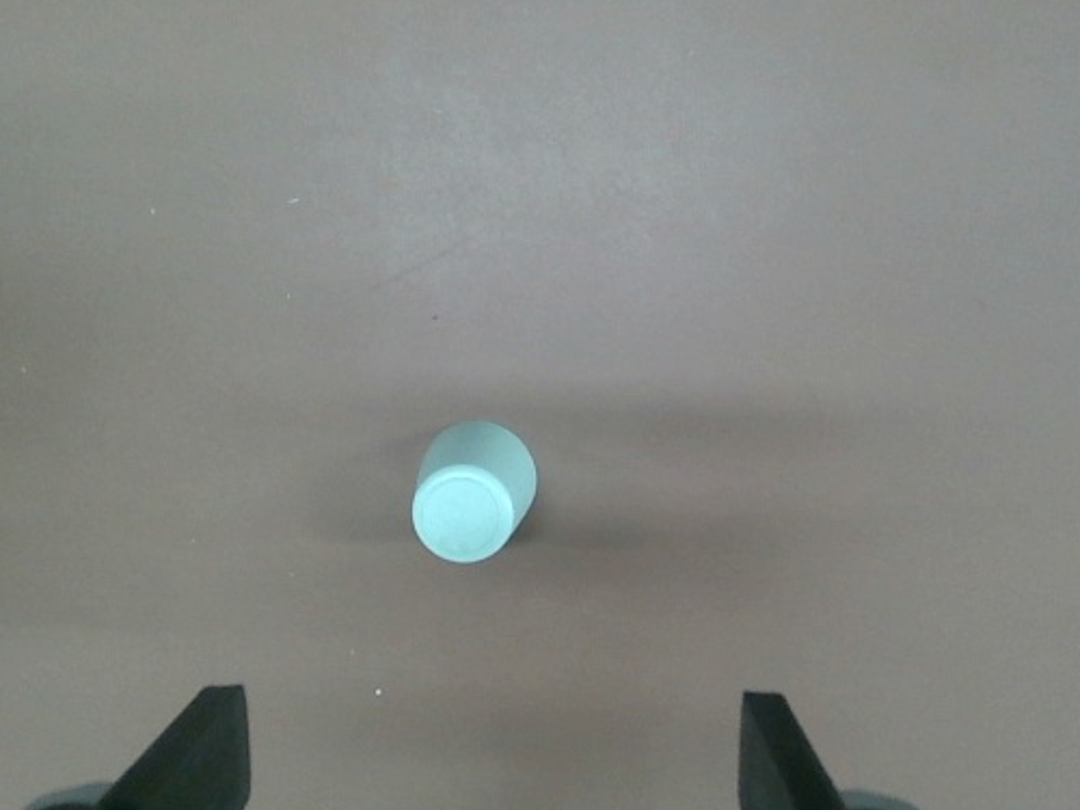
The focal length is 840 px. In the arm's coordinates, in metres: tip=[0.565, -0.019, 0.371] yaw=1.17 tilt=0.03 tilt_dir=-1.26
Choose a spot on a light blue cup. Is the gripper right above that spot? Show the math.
Light blue cup: pixel (478, 478)
Where the gripper would land: (549, 421)
Offset right in the image ≈ -0.037 m
Offset up in the image ≈ -0.018 m
Image right, in the arm's axes = (cos(yaw), sin(yaw)) = (cos(1.17), sin(1.17)) = (0.390, 0.921)
Image up, in the arm's axes = (-sin(yaw), cos(yaw)) = (-0.921, 0.390)
Move = offset right × image right + offset up × image up = -0.037 × (0.390, 0.921) + (-0.018) × (-0.921, 0.390) = (0.002, -0.041) m
New position = tip + move = (0.565, -0.019) + (0.002, -0.041) = (0.567, -0.060) m
Length of the move = √(0.002² + (-0.041)²) = 0.041 m
Lined up (within 0.02 m)? 0.041 ≥ 0.02, so no
